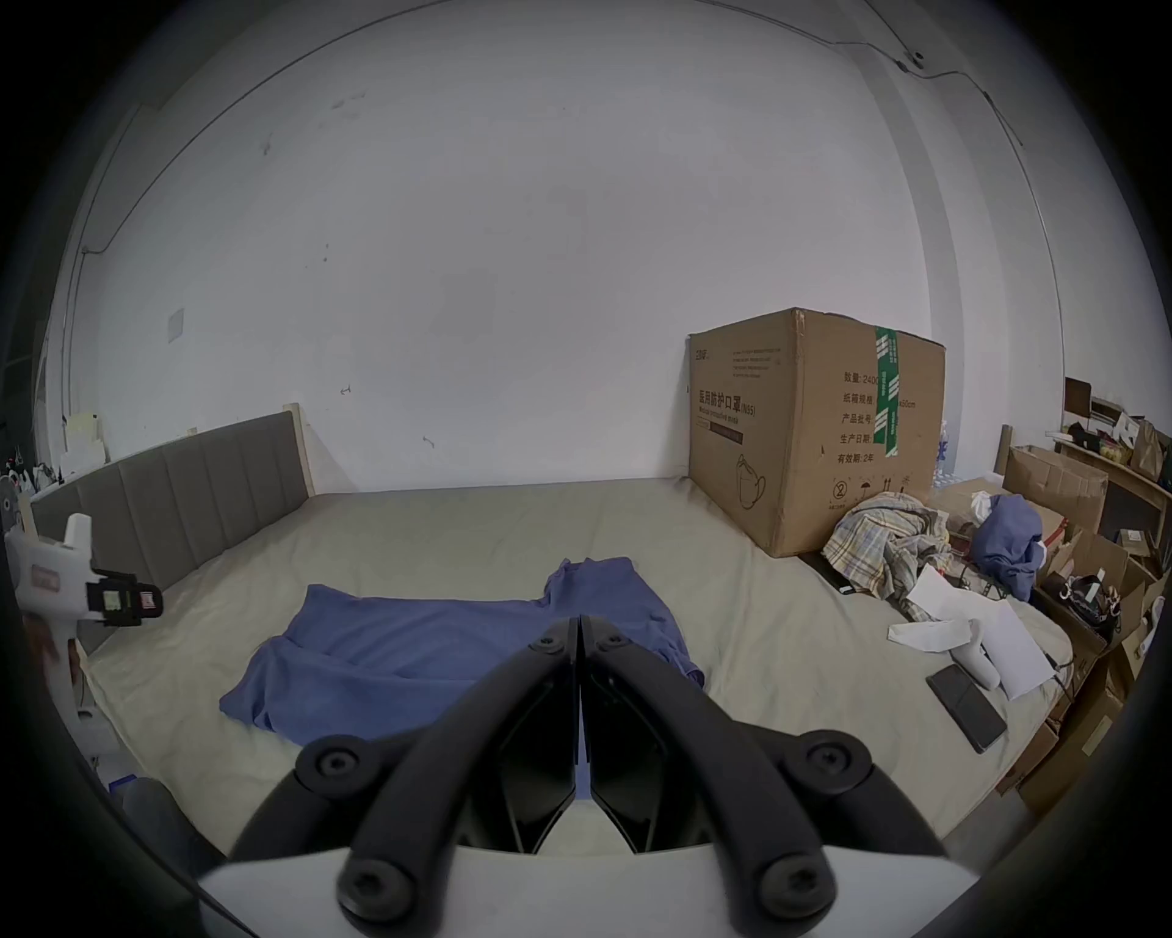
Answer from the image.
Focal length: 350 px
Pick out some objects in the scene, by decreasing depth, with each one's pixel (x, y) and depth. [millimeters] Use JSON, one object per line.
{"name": "black smartphone", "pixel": [815, 560], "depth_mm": 597}
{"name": "large cardboard box", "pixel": [799, 418], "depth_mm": 557}
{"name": "crumpled blue cloth", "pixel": [371, 668], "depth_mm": 361}

